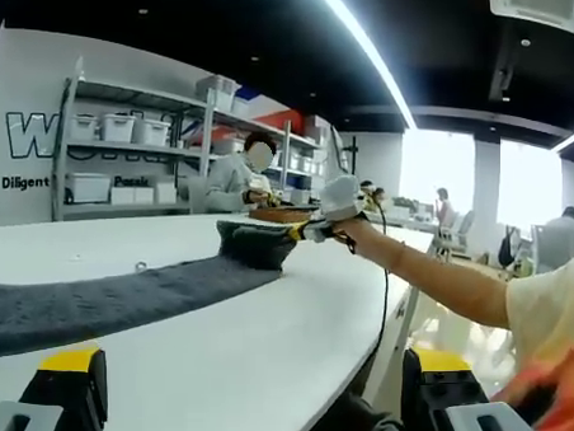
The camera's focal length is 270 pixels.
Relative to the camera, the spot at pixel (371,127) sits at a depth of 5.7 meters.
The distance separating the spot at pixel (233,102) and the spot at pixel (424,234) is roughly 2.6 meters.
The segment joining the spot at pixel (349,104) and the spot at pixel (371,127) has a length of 0.9 meters.
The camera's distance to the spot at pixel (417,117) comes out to 5.0 meters.
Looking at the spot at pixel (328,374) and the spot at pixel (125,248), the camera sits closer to the spot at pixel (328,374).
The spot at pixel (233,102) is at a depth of 3.1 meters.
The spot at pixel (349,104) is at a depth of 5.1 meters.
